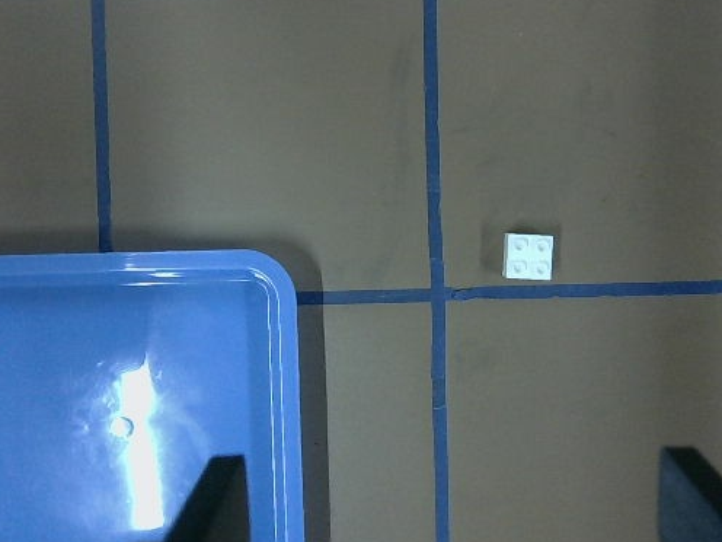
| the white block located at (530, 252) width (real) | 34 millimetres |
